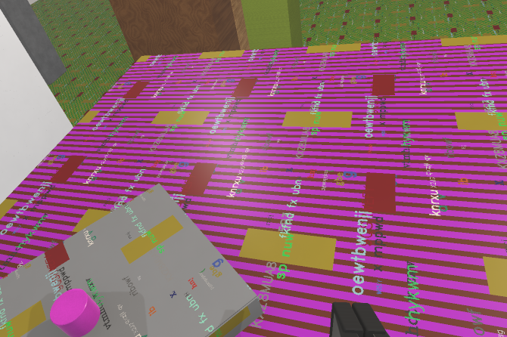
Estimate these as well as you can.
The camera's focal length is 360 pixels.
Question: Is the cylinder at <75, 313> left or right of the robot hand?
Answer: Left.

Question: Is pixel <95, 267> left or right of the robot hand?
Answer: Left.

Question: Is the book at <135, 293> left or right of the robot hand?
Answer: Left.

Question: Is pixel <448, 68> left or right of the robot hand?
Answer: Right.

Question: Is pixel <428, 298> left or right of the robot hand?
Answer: Right.

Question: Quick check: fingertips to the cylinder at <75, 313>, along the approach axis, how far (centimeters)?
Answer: 10.8 centimeters.

